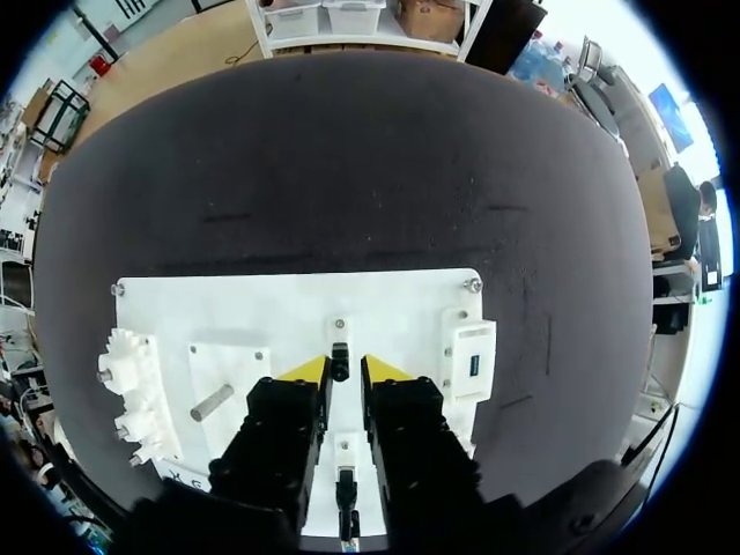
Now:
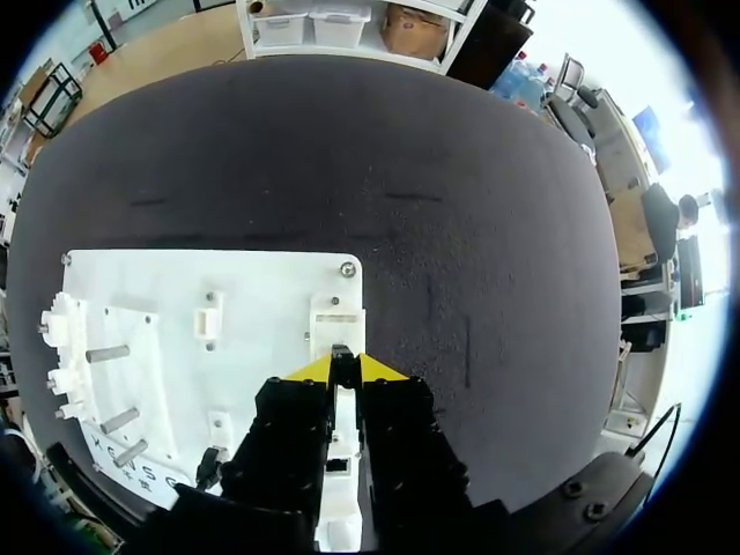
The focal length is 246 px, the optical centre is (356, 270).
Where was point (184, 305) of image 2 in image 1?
[302, 335]
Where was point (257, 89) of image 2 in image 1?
[330, 88]
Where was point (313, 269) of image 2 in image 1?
[441, 286]
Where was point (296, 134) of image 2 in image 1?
[393, 142]
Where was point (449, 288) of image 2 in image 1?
[538, 290]
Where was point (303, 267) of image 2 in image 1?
[431, 285]
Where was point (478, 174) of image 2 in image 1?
[549, 180]
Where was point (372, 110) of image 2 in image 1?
[457, 116]
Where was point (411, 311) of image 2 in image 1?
[512, 314]
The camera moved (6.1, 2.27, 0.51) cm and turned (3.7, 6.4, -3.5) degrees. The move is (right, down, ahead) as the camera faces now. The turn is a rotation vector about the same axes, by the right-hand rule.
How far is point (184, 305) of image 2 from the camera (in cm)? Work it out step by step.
Match in image 1: (302, 335)
Lens distortion: too large to triangulate
Depth ≈ 12.9 cm
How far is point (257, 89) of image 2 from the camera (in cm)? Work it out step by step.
Match in image 1: (330, 88)
Lens distortion: too large to triangulate
Depth ≈ 16.9 cm
